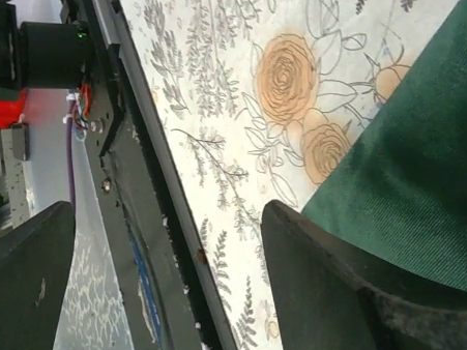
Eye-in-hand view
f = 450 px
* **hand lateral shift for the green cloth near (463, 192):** right 83 mm
